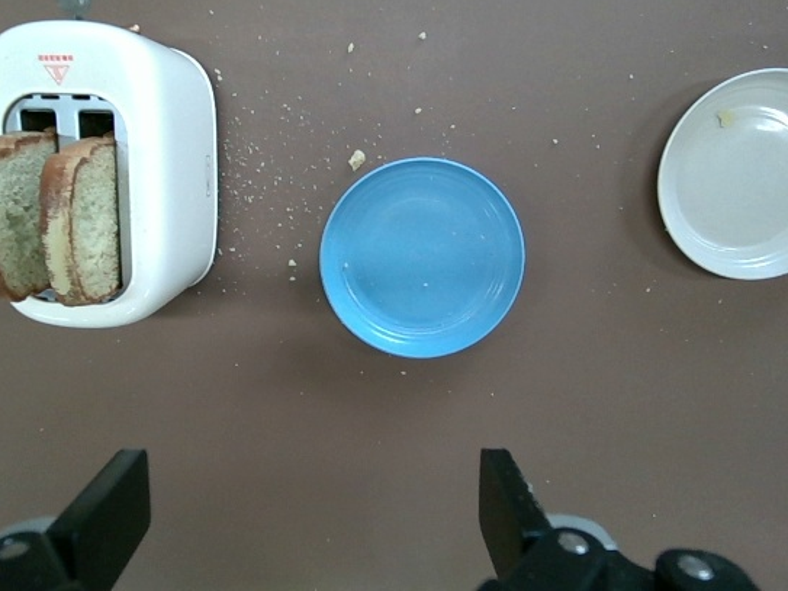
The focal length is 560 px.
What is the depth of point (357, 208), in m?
0.547
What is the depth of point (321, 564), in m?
0.636
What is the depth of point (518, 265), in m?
0.542
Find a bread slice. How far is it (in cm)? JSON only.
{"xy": [0, 177], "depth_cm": 34.3}
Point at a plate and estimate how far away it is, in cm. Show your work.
Location: (423, 241)
Edges: (321, 258), (524, 258)
Apparent size = 524 − 321 = 203 px
Actual size ≈ 19.6 cm
Depth = focal length × actual size ÷ apparent size = 560 × 19.6 ÷ 203 = 54.1 cm
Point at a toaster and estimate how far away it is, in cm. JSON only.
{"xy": [87, 79], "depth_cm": 38.3}
